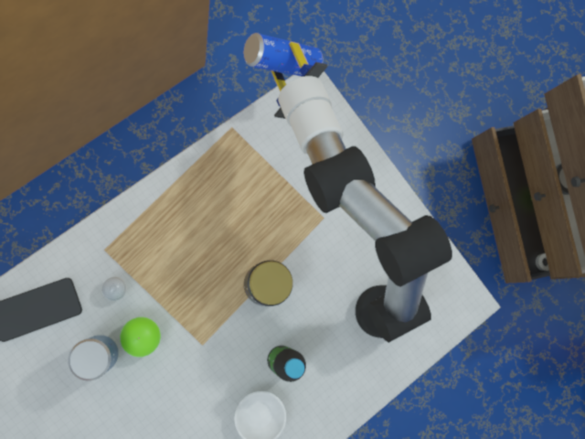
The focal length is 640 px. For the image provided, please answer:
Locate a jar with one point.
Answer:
[268, 283]

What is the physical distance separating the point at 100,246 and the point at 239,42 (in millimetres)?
1143

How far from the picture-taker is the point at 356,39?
2.167 meters

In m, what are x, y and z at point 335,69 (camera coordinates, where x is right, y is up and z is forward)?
(0.142, 0.501, 2.142)

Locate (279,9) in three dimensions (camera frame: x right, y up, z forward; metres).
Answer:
(-0.044, 0.698, 2.137)

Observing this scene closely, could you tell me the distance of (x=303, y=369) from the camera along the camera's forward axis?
1.035 m

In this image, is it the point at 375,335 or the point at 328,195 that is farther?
the point at 375,335

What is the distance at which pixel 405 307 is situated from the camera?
40.37 inches

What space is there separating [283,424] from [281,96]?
1.881 ft

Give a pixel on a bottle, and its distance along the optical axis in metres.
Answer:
(286,363), 1.040 metres

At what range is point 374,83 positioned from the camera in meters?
2.158

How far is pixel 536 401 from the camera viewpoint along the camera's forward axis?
82.98 inches

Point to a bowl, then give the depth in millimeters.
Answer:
(260, 416), 1165 millimeters

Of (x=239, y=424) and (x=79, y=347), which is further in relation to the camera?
(x=239, y=424)

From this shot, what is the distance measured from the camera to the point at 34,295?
1125 mm

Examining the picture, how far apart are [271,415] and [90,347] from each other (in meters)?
0.354

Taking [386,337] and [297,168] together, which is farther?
[297,168]

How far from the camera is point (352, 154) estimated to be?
94.5cm

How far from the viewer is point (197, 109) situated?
6.730ft

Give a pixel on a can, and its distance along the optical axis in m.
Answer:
(277, 54), 1.038 m

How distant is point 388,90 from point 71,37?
1146mm
